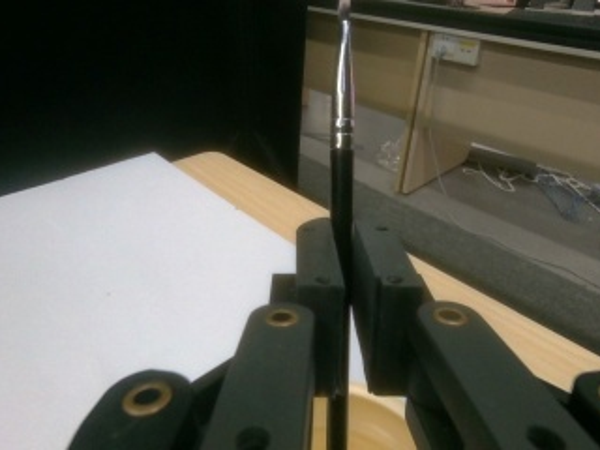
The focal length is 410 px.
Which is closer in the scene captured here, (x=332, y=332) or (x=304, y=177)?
(x=332, y=332)

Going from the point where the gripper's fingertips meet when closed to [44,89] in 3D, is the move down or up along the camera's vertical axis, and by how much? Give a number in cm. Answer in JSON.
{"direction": "up", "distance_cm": 29.4}

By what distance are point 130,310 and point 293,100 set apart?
1.17m

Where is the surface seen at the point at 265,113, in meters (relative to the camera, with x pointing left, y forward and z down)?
(0.119, 1.418, -0.388)

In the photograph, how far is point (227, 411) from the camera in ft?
0.16

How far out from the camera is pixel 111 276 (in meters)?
0.36

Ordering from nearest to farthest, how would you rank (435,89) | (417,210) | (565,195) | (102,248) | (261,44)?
(102,248)
(261,44)
(435,89)
(417,210)
(565,195)

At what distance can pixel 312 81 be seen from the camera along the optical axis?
2128mm

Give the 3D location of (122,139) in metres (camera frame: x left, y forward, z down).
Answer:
(0.456, 1.051, -0.220)

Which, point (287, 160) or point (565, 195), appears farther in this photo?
point (565, 195)

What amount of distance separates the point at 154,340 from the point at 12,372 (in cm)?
9.3

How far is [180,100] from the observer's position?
1.15m

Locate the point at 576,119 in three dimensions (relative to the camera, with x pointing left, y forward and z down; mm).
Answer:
(-946, 1375, -362)

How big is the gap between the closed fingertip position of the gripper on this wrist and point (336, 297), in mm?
37

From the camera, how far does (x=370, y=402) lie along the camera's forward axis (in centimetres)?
15.7

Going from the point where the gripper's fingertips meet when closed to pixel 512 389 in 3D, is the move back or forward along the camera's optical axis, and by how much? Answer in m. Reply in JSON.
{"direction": "back", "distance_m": 0.059}

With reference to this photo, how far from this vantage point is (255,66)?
4.363 feet

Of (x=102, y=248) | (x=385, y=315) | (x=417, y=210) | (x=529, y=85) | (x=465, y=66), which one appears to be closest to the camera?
(x=385, y=315)

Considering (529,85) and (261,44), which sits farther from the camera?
(529,85)

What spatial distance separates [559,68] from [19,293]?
62.79 inches

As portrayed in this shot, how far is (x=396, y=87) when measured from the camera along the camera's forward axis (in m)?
1.77

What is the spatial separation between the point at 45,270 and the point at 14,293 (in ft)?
0.10

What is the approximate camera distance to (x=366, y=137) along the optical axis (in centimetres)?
239.7

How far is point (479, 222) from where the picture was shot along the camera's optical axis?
69.03 inches

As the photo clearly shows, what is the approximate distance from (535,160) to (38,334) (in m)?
1.67

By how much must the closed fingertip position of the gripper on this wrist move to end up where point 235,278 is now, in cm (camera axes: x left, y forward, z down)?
(6.7, 25.3, 4.1)

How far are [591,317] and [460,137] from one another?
0.82m
